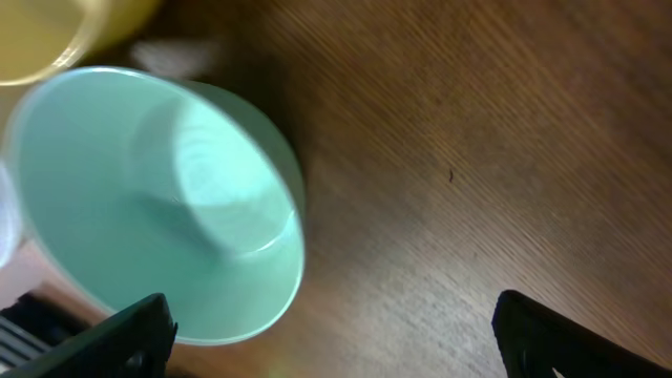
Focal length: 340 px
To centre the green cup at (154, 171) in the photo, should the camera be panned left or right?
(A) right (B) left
(B)
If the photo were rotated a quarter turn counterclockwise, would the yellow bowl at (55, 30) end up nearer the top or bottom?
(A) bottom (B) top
(A)
